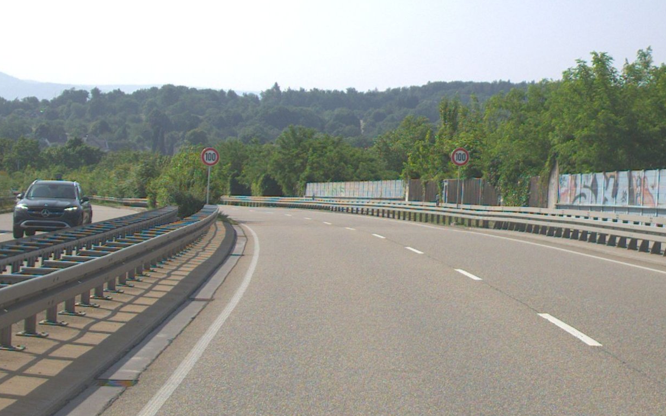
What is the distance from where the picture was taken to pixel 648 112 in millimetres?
64021

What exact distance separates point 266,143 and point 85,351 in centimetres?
5990

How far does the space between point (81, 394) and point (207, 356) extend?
11.1ft

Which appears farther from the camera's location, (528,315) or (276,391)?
(528,315)

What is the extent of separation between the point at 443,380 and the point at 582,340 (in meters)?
3.90

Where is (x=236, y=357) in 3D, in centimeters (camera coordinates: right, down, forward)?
(-84, 130, 1627)

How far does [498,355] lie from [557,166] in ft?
196

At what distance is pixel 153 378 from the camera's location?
47.4 ft

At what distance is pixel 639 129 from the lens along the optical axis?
210 feet

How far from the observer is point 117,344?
1676cm

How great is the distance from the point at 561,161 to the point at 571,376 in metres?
61.2

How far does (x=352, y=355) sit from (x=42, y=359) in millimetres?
2978

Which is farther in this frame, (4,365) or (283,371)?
(283,371)

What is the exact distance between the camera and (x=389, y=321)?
66.9 feet

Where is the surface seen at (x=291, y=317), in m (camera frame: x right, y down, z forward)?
(-0.47, 1.23, 20.97)

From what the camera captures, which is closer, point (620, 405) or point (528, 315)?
point (620, 405)

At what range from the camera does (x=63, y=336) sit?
16.9m

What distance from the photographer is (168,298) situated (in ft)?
75.3

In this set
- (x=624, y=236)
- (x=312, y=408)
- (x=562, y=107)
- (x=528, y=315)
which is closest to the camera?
(x=312, y=408)

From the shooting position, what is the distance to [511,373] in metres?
15.1

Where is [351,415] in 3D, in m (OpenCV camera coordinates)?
(0.13, 1.37, 12.37)

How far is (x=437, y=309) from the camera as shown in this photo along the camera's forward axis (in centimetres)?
2244

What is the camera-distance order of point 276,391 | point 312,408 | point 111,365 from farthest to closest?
point 111,365
point 276,391
point 312,408
